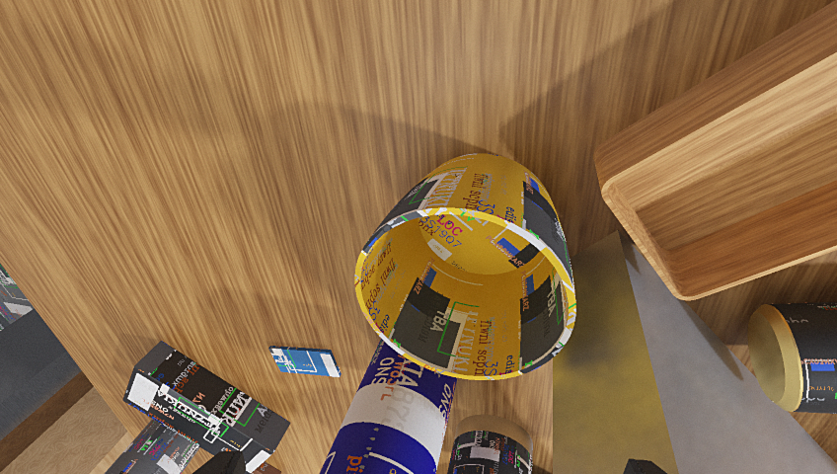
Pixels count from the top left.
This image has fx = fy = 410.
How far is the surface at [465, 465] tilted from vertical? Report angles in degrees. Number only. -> 0
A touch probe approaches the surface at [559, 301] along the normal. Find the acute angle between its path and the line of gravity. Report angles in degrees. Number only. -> 86
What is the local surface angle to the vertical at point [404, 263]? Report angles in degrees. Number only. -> 7
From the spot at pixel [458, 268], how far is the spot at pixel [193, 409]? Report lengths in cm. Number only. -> 32.3
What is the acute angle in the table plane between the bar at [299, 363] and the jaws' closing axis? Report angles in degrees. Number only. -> 13
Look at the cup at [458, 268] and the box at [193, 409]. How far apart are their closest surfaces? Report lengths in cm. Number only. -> 28.7
